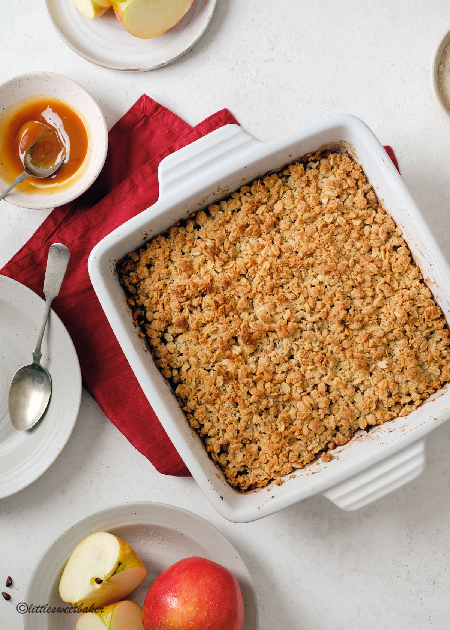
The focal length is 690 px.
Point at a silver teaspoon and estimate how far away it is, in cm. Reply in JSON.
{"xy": [34, 374], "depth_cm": 56.7}
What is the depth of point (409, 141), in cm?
59.3
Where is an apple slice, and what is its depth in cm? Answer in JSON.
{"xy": [101, 571], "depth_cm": 54.3}
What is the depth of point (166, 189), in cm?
51.5
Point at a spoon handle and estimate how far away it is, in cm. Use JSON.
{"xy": [51, 285], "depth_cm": 56.5}
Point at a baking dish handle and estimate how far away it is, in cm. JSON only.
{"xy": [204, 159], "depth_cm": 51.3}
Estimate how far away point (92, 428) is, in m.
0.590
